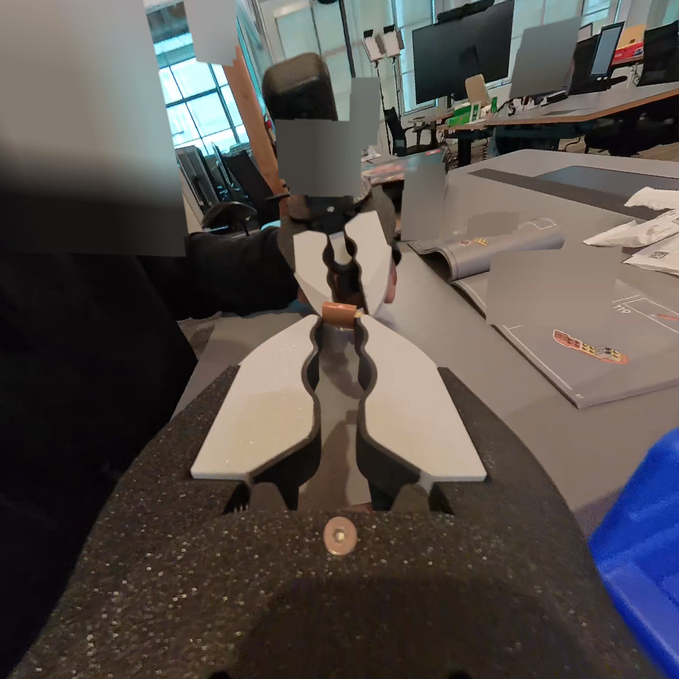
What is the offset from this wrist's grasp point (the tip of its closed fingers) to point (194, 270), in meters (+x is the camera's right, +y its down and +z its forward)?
(-0.185, -0.079, 0.219)

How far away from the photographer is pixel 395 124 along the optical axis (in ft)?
12.176

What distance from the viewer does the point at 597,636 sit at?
43mm

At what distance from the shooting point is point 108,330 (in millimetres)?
244

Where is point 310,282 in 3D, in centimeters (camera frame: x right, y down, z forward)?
(-2.0, -3.9, 19.4)

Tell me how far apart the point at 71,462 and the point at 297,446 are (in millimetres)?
213

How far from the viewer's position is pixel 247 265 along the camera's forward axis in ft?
1.110

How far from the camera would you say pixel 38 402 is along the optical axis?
0.594 ft

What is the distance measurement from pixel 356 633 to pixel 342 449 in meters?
0.169

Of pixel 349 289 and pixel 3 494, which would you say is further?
pixel 349 289

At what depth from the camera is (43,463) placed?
0.175 metres

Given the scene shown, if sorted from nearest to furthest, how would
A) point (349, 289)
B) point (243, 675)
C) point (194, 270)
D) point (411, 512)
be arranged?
point (243, 675)
point (411, 512)
point (349, 289)
point (194, 270)

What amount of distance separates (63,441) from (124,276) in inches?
6.38

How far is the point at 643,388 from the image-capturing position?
184 millimetres

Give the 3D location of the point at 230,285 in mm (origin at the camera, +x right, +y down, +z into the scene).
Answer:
(-135, -67, 355)

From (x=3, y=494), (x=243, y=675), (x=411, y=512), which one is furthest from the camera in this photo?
(x=3, y=494)

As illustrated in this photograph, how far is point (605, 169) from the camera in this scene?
19.90 inches

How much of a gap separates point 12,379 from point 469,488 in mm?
254

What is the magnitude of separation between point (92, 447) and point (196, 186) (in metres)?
1.841

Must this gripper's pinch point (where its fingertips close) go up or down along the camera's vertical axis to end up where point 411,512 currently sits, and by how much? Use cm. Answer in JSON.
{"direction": "down", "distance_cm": 4.4}

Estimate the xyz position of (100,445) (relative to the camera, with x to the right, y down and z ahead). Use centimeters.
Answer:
(-17.6, 7.8, 21.0)

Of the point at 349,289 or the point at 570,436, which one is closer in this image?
the point at 570,436

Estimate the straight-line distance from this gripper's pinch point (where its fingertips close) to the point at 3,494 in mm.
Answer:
204

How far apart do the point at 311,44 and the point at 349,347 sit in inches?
263.59

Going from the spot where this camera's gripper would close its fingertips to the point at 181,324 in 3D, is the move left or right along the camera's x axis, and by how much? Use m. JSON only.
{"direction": "left", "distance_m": 0.302}

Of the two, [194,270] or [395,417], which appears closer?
[395,417]

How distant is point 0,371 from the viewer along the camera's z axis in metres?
0.171
